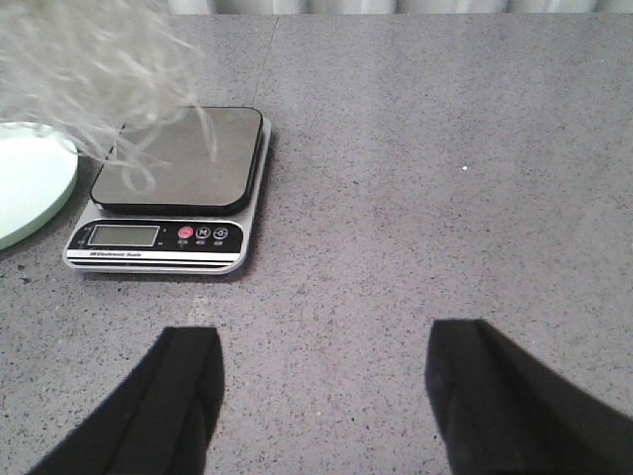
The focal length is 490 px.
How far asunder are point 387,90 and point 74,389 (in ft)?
1.439

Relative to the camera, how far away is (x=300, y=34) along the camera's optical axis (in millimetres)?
677

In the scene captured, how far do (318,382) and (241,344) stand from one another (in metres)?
0.063

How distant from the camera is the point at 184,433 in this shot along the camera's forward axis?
7.9 cm

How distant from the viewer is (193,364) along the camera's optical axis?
0.304 feet

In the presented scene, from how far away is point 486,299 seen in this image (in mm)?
373

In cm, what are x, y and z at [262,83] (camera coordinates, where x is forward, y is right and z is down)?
(59.5, -6.2, -17.3)

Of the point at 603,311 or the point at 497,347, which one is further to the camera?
the point at 603,311

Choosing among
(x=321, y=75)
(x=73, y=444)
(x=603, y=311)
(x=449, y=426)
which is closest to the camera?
(x=73, y=444)

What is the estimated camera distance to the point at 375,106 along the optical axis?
55.3 centimetres

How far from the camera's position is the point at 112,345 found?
35.8 cm

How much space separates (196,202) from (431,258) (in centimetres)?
20.0

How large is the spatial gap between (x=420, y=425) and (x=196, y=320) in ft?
0.578

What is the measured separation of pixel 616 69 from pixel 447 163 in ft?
0.921

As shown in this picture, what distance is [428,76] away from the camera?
0.591 meters

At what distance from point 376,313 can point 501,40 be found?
46.0cm

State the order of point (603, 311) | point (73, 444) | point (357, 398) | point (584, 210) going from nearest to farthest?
point (73, 444)
point (357, 398)
point (603, 311)
point (584, 210)

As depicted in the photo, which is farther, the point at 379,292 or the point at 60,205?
the point at 60,205

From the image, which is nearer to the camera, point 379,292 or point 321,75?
point 379,292

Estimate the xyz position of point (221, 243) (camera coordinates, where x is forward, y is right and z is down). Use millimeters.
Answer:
(392, -74, 14)

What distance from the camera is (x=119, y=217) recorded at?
1.362 feet

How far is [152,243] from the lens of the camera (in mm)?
394

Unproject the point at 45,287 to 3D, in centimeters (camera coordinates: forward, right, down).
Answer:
(39.6, -21.7, 5.0)
